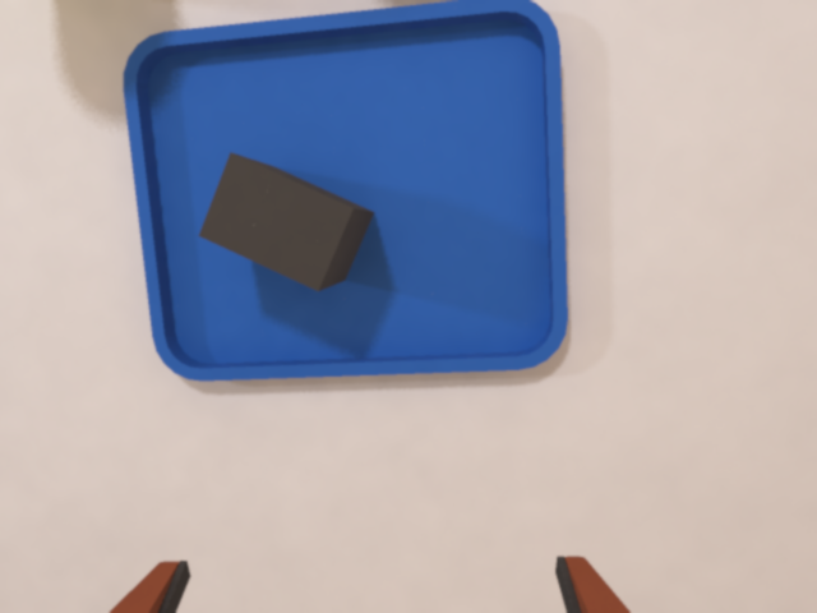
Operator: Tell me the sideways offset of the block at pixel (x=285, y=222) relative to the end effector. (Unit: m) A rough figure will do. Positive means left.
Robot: 0.05
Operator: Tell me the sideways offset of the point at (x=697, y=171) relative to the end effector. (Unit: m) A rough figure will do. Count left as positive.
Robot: -0.17
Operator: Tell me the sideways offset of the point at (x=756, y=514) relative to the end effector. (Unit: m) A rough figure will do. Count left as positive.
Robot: -0.22
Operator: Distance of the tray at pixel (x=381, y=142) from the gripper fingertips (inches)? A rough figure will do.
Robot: 10
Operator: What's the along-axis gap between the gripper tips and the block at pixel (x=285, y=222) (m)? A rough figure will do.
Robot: 0.17
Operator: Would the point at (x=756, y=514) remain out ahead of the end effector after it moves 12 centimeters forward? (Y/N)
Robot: Y
